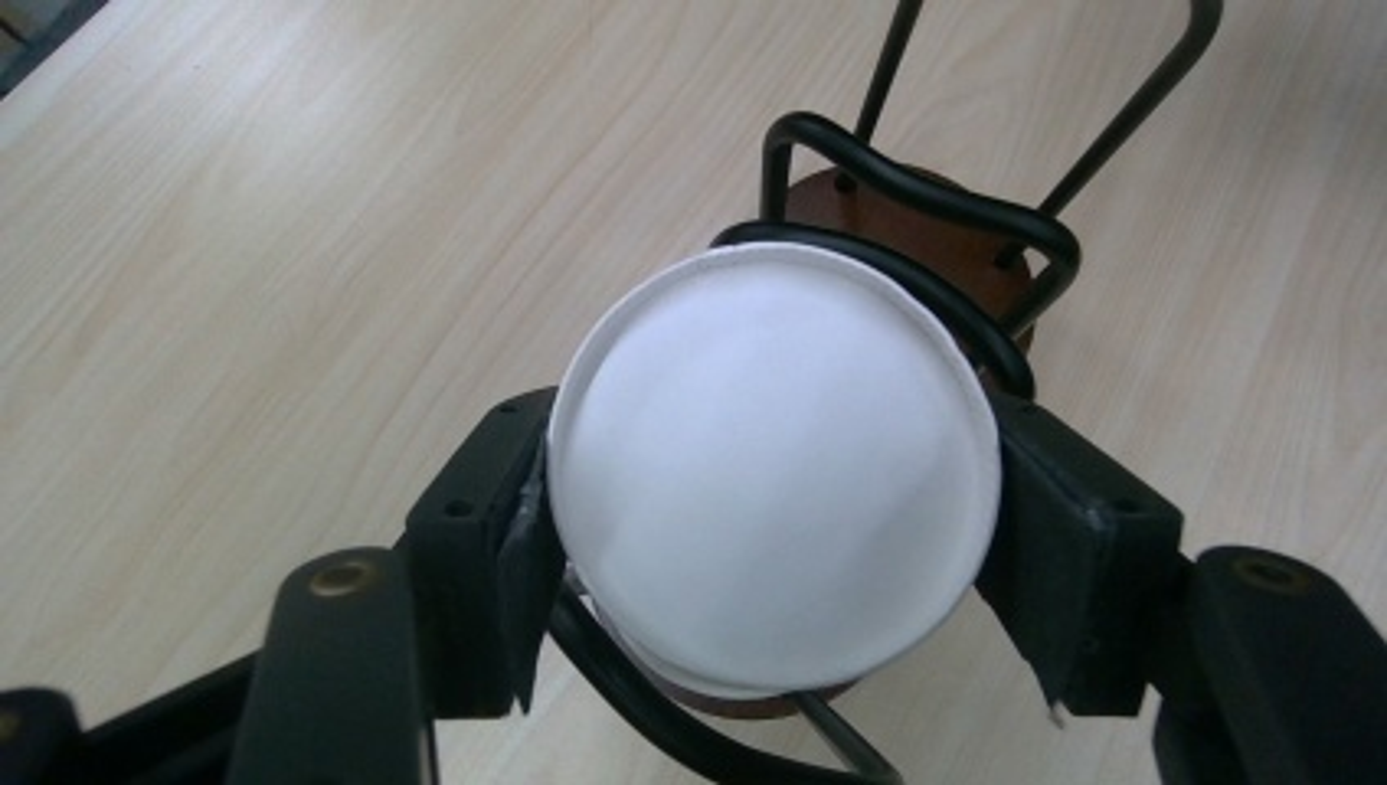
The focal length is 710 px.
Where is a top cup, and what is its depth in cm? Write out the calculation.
Position in the image: (780, 492)
Endpoints: (670, 267), (871, 668)
Span in pixels = √((871 − 670)² + (668 − 267)²) = 449 px
Physical span ≈ 5.1 cm
Depth = focal length × physical span ÷ span in pixels = 710 × 5.1 ÷ 449 = 8.1 cm
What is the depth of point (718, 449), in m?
0.08
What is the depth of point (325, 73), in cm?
30.0
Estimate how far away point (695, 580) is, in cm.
8.0
